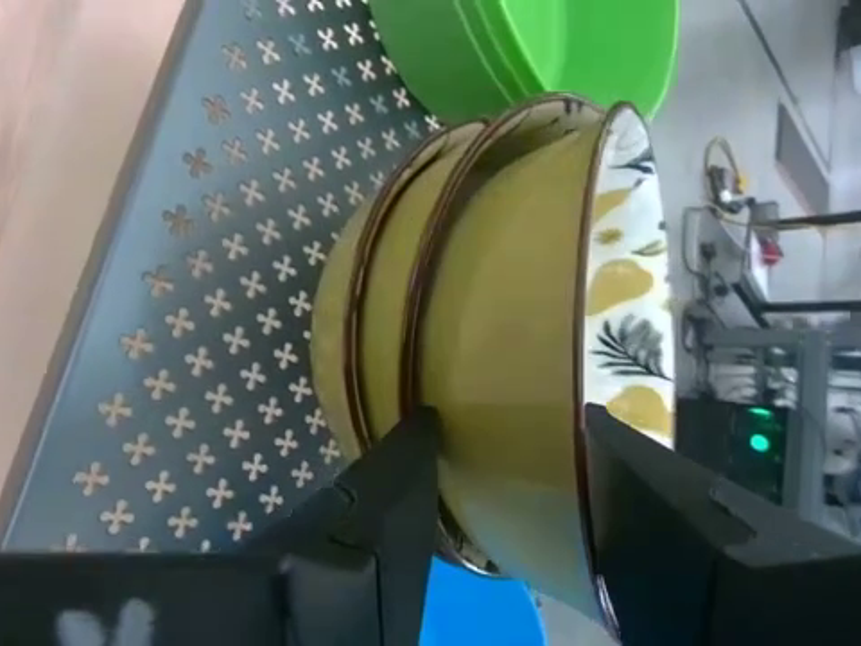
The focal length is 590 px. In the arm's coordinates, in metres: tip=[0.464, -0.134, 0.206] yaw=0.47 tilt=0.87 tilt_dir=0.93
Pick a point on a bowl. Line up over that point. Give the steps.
Bowl: pixel (539, 316)
Going straight down, the gripper lands at: (280, 389)
Offset right in the image ≈ -0.011 m (measured in the arm's xy plane; from this camera angle, the point appears right of the landing spot)
Offset up in the image ≈ 0.020 m
Image right, in the arm's axes = (cos(yaw), sin(yaw)) = (cos(0.47), sin(0.47)) = (0.892, 0.453)
Image up, in the arm's axes = (-sin(yaw), cos(yaw)) = (-0.453, 0.892)
Move = offset right × image right + offset up × image up = -0.011 × (0.892, 0.453) + 0.020 × (-0.453, 0.892) = (-0.019, 0.013) m
New position = tip + move = (0.464, -0.134) + (-0.019, 0.013) = (0.445, -0.121) m
Distance to move = √((-0.019)² + 0.013²) = 0.023 m
Already lined up (within 0.02 m)? 0.023 ≥ 0.02, so no
